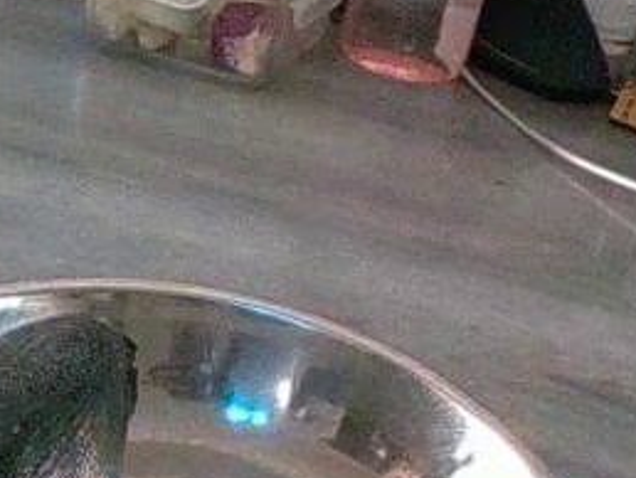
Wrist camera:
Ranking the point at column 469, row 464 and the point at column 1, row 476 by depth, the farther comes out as the point at column 469, row 464.
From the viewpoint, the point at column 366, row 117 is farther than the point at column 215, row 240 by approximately fifteen centimetres.
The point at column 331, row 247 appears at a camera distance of thirty-five centimetres.
